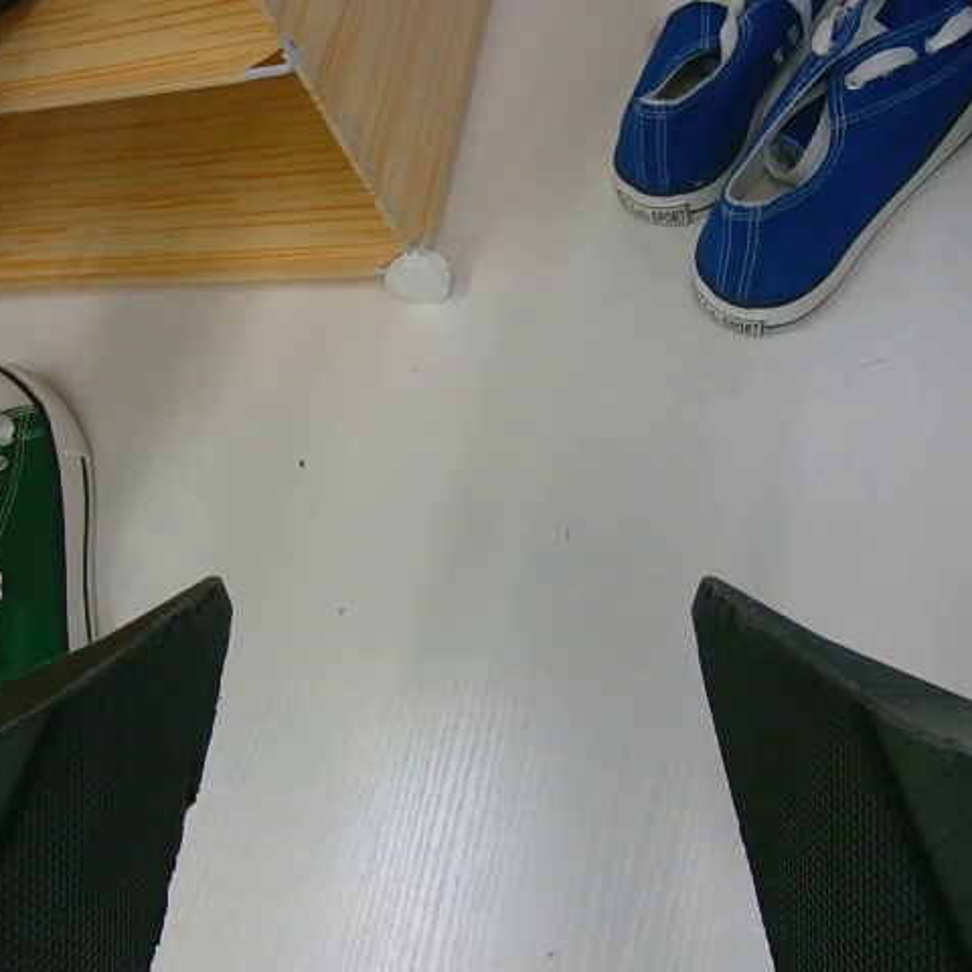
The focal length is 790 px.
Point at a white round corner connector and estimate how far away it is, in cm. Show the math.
Location: (420, 278)
Opposite edges: (385, 276), (450, 276)
Apparent size = 450 − 385 = 65 px
Physical size ≈ 3.6 cm
Depth = focal length × physical size / apparent size = 790 × 3.6 / 65 = 43.8 cm
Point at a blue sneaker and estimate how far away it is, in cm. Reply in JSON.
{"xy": [898, 82], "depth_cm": 36.0}
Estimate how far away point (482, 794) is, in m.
0.349
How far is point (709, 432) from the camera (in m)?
0.378
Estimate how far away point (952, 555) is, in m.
0.329
